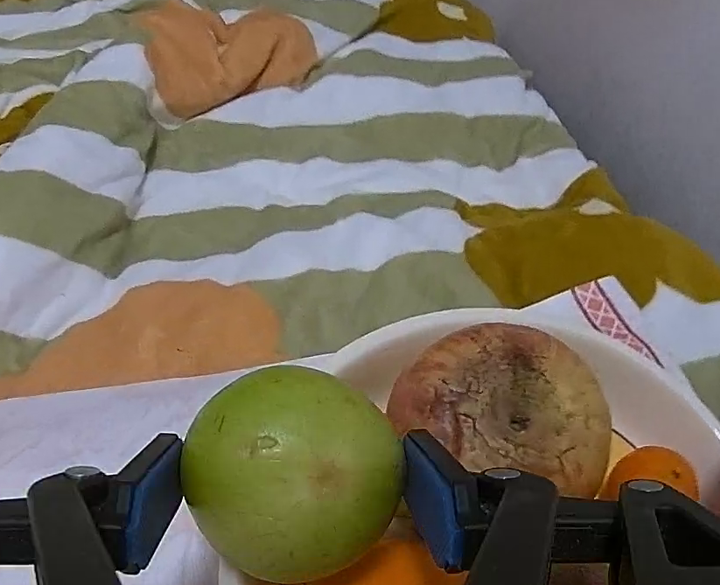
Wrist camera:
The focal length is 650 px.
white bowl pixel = (x=681, y=399)
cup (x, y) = Not in the image
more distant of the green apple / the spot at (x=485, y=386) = The spot at (x=485, y=386)
